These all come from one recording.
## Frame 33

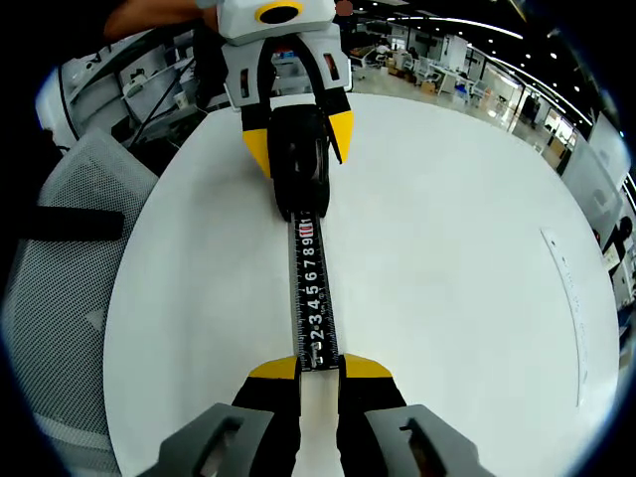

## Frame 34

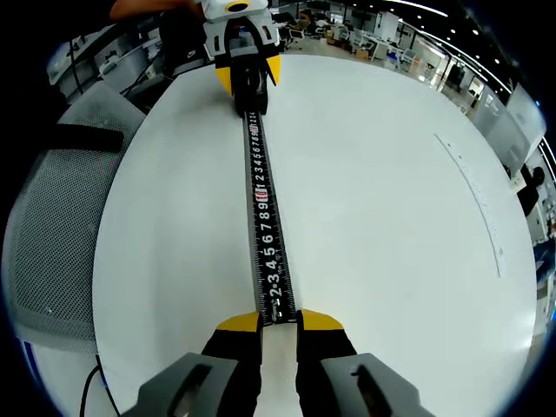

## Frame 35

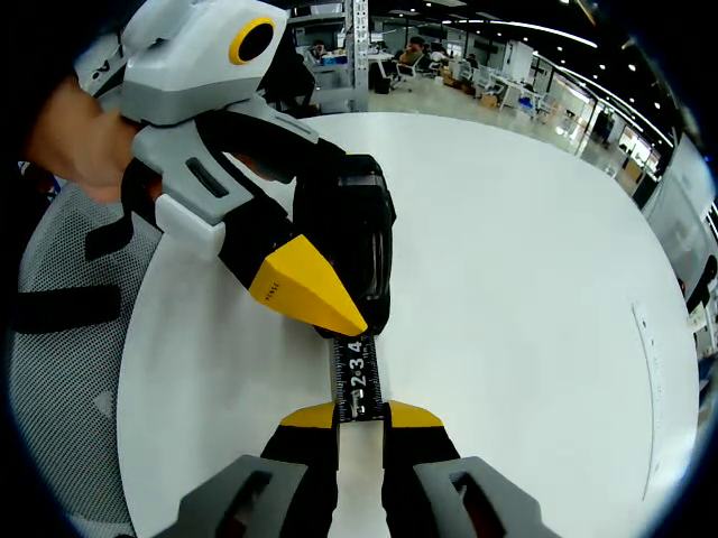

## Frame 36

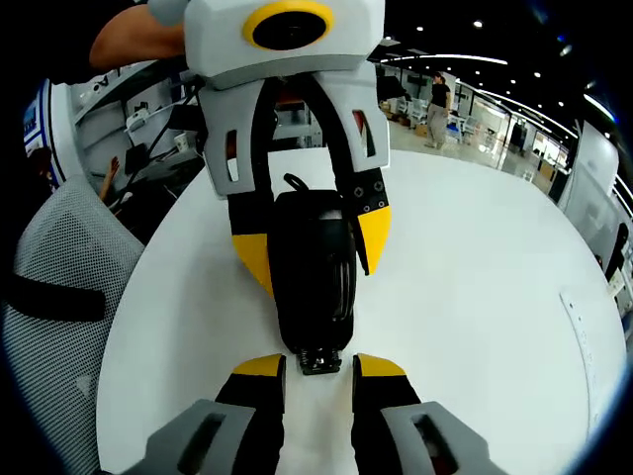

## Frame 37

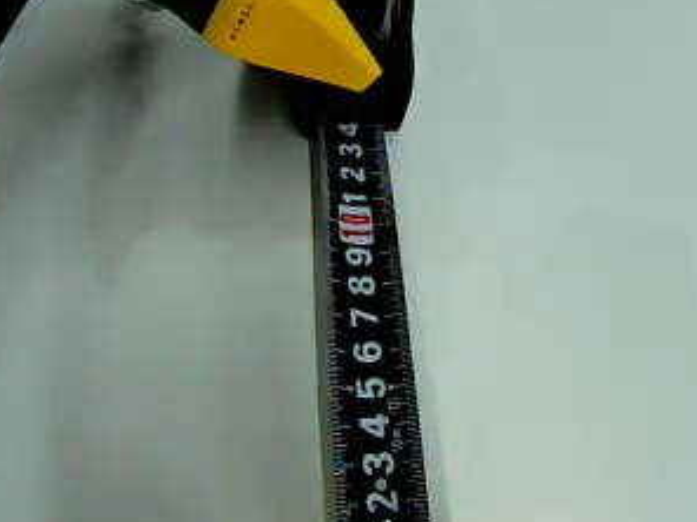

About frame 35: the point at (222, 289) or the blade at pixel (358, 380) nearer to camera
the blade at pixel (358, 380)
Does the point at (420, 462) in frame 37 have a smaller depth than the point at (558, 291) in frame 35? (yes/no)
yes
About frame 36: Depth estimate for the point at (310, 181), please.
0.332 meters
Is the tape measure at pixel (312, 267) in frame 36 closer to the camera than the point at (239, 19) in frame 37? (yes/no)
yes
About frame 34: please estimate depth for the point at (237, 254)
0.145 meters
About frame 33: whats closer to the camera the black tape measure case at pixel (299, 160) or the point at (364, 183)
the black tape measure case at pixel (299, 160)
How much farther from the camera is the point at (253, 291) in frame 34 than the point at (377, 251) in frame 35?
0.023 meters
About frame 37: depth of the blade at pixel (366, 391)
0.120 meters
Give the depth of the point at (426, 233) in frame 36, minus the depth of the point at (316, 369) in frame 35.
0.078 meters
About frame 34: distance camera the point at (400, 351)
0.107 meters
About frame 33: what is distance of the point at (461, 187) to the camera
0.212 meters
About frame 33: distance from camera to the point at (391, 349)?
0.128 meters
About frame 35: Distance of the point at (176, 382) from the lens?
0.126 meters
